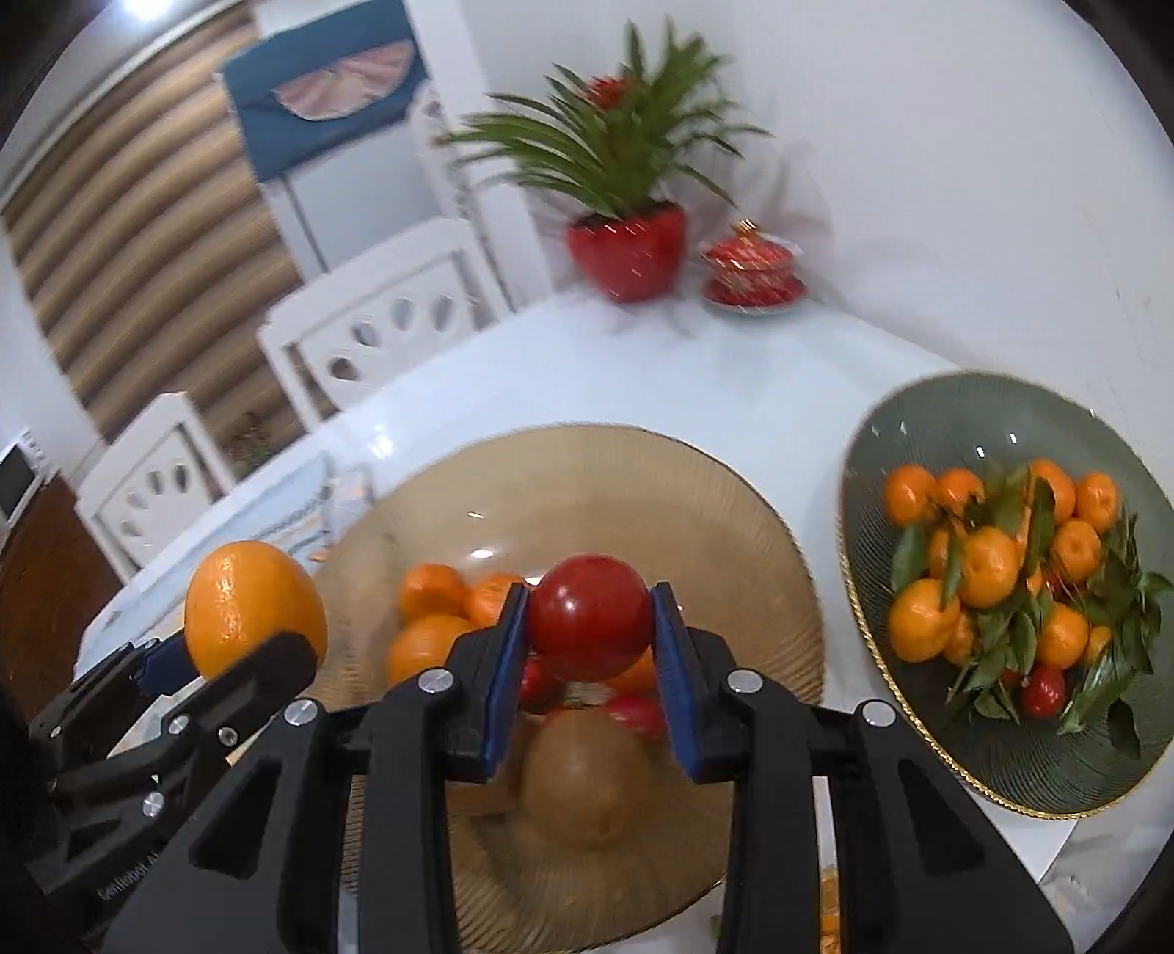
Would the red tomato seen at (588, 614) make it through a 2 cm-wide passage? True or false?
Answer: False.
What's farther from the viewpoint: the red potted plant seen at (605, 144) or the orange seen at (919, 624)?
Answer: The red potted plant.
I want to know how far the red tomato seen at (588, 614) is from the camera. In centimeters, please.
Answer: 10.4 cm.
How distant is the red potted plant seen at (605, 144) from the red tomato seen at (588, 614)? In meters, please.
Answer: 0.479 m.
